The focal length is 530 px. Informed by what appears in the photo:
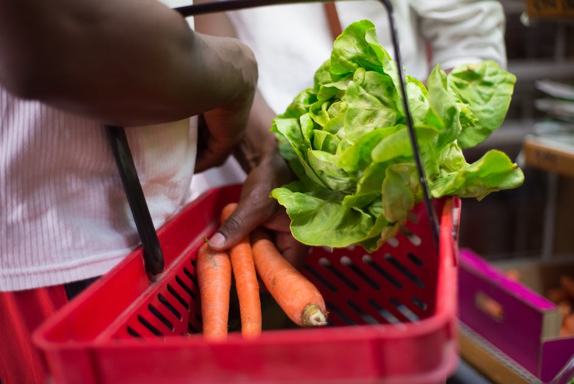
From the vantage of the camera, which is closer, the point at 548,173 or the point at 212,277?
the point at 212,277

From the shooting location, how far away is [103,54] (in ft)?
1.44

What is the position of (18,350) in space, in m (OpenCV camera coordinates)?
(-0.33, 0.19, 0.65)

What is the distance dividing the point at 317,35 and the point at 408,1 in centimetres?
20

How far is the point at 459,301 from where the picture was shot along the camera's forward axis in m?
1.33

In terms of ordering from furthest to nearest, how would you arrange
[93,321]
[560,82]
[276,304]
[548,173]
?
[548,173] > [560,82] > [276,304] > [93,321]

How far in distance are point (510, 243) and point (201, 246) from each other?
68.6 inches

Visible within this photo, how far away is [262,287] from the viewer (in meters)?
0.75

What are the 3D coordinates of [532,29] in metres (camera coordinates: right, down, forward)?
(0.89, -0.59, 1.93)

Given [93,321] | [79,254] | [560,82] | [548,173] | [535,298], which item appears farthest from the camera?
[548,173]

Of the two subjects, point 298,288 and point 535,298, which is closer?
point 298,288

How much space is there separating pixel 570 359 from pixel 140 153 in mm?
778

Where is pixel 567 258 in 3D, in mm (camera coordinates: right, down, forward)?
(868, 205, 1646)

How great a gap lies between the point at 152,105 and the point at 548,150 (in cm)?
124

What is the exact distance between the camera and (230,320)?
74 cm

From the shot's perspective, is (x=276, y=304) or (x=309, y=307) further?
(x=276, y=304)

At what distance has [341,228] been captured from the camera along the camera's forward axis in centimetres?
69

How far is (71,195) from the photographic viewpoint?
24.1 inches

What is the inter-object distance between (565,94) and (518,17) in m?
0.54

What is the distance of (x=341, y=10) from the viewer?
3.33 ft

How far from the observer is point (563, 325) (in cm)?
142

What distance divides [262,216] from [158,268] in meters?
0.18

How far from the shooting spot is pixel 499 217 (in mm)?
2115
